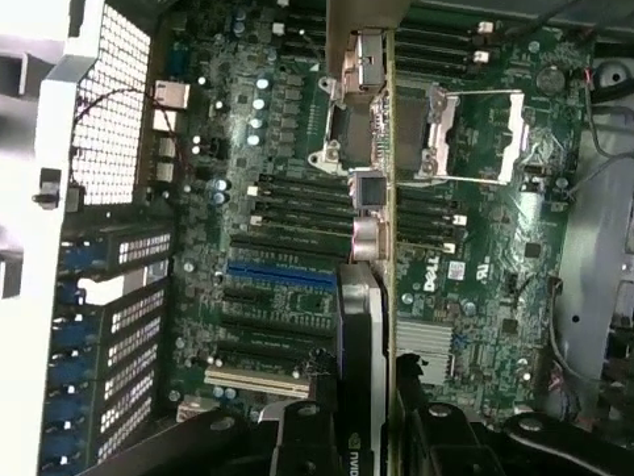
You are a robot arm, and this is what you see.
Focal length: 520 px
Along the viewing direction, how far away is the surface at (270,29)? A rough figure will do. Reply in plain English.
Looks like 37 cm.
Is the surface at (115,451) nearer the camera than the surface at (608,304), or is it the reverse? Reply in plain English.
The surface at (115,451), it seems.
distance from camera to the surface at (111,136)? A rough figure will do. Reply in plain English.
Its depth is about 31 cm.
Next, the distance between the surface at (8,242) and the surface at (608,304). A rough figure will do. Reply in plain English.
My estimate is 47 cm.
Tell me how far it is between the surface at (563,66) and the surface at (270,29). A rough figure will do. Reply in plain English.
Roughly 22 cm in a straight line.
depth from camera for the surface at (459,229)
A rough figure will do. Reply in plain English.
37 cm.
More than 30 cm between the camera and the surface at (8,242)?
Yes.
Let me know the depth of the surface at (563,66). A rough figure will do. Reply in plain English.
The depth is 37 cm.
